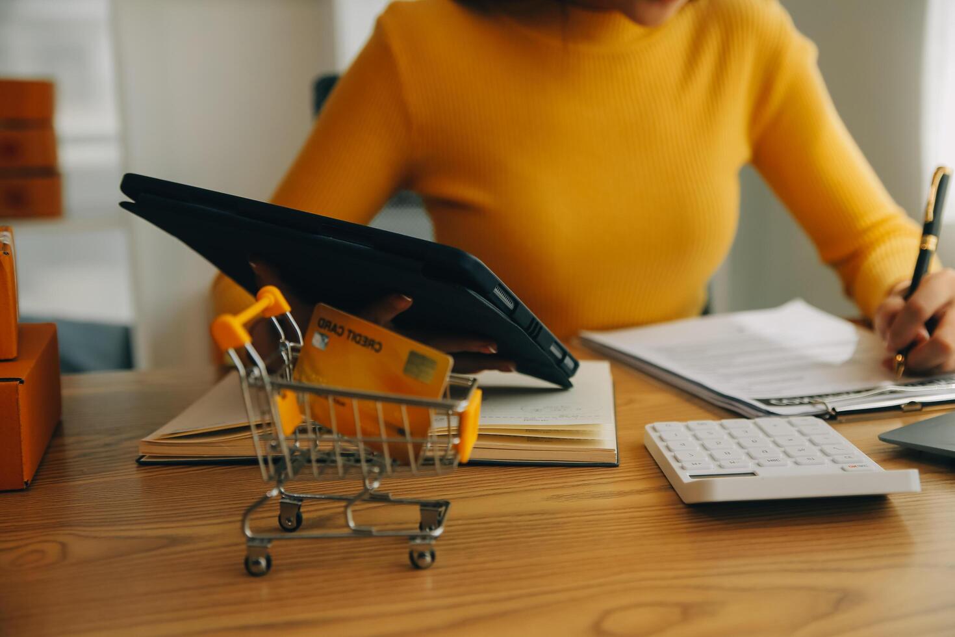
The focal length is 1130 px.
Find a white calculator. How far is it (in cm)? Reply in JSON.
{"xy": [766, 460], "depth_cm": 52.6}
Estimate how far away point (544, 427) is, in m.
0.580
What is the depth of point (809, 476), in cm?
50.1
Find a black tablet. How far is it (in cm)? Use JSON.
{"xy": [353, 266], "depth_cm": 51.7}
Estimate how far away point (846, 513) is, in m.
0.499
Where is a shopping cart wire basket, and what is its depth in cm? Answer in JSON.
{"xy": [334, 446], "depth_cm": 46.0}
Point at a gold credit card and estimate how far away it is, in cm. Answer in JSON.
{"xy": [371, 372], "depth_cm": 47.3}
